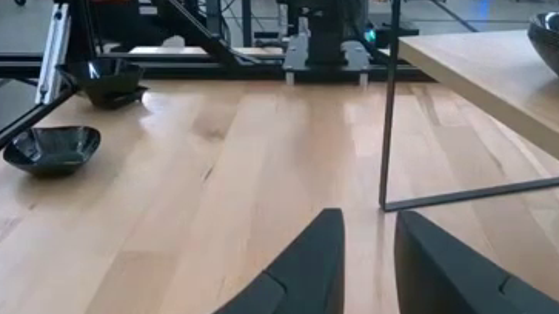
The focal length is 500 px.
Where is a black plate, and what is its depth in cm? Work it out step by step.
Pixel: (48, 151)
Endpoints: (3, 151), (94, 151)
Span in pixels = 94 - 3 = 91 px
Physical span ≈ 9.1 cm
Distance from the camera = focal length × physical span / span in pixels = 500 × 9.1 / 91 = 50.0 cm
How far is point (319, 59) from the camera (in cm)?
79.5
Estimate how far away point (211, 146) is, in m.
0.592
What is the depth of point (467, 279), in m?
0.074
